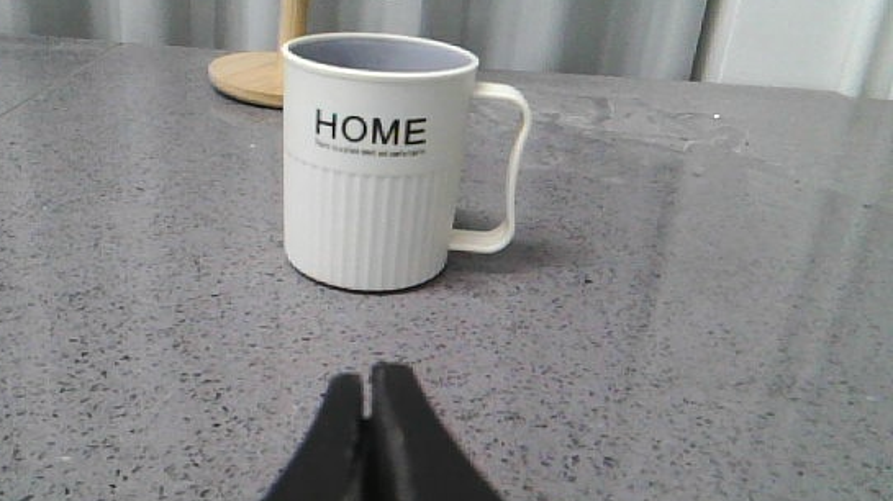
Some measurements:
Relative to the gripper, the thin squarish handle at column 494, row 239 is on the right.
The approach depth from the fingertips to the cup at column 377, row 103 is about 20.5 cm.
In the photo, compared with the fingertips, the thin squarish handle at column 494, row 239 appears higher.
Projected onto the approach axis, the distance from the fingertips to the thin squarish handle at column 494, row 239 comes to 24.2 cm.
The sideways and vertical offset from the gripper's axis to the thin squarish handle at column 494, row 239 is 5.5 cm right and 7.0 cm down.
